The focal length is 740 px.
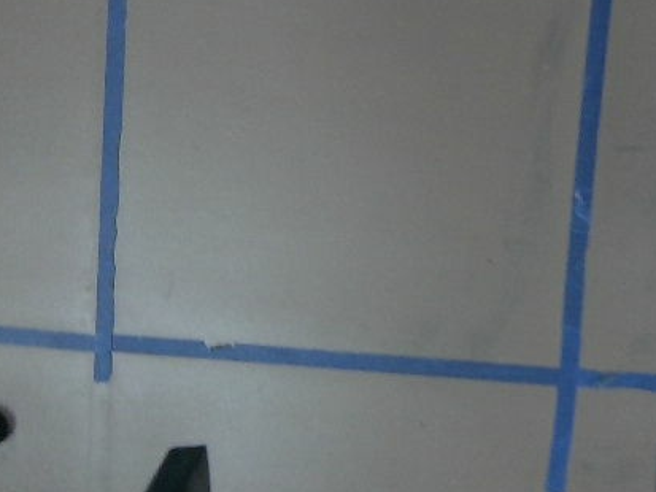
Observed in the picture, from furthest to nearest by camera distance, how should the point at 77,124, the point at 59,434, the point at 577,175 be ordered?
the point at 59,434 → the point at 77,124 → the point at 577,175

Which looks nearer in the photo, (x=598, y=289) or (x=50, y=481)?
(x=598, y=289)

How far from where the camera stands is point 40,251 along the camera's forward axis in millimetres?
408

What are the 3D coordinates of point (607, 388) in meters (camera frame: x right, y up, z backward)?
(0.146, -0.074, -0.383)

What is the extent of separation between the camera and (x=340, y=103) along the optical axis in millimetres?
372

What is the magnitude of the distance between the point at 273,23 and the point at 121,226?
13.4 centimetres

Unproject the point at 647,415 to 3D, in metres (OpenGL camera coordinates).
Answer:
(0.167, -0.089, -0.383)

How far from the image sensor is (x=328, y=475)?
16.15 inches

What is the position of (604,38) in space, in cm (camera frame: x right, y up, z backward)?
(13.6, 10.2, -35.0)

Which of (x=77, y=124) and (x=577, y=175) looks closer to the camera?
(x=577, y=175)

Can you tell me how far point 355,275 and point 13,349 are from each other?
0.635ft

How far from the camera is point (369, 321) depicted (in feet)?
1.286

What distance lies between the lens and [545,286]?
37.7 centimetres

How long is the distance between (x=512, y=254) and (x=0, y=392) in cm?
29.0

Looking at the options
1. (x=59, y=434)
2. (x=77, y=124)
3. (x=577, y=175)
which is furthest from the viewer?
(x=59, y=434)

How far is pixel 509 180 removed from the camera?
36.9 centimetres

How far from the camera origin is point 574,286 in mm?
375

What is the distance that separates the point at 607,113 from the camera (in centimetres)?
35.7

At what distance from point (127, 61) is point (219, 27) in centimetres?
5.1

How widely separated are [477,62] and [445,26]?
24 millimetres

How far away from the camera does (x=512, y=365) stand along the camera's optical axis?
0.387m

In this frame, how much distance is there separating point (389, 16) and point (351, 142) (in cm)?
6.6
